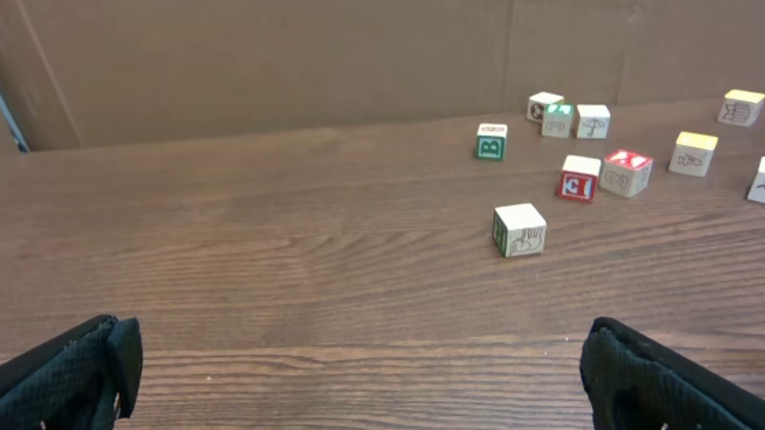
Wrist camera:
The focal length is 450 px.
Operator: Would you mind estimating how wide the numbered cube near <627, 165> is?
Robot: ~4.2 centimeters
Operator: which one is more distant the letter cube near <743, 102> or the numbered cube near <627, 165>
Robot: The letter cube
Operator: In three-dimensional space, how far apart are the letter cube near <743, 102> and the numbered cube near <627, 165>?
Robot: ~21.9 centimeters
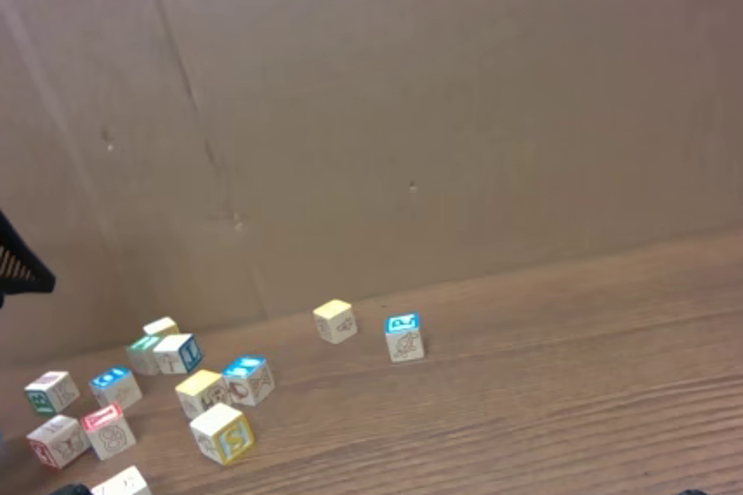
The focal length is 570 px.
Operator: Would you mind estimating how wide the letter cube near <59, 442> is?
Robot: ~4.0 centimeters
